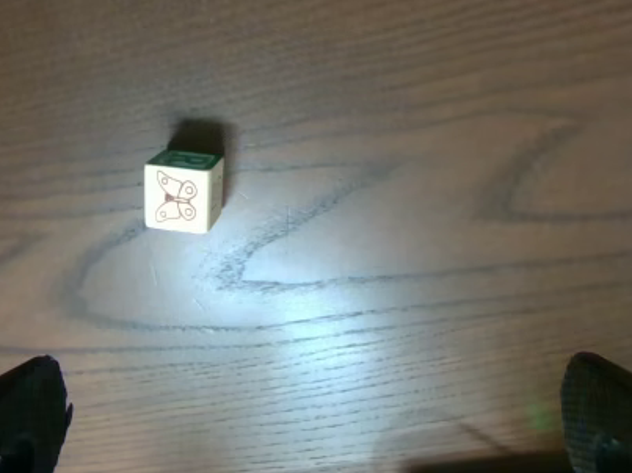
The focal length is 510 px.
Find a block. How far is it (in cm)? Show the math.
Location: (182, 173)
Edge pixels: (181, 230), (185, 152)
Size in pixels = sqrt((185 - 181)^2 + (230 - 152)^2) = 78 px
Actual size: about 3.6 cm
Depth = focal length * actual size / size in pixels = 510 * 3.6 / 78 = 23.5 cm
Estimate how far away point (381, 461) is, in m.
0.308
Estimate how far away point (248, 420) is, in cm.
30.5
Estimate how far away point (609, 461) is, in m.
0.082
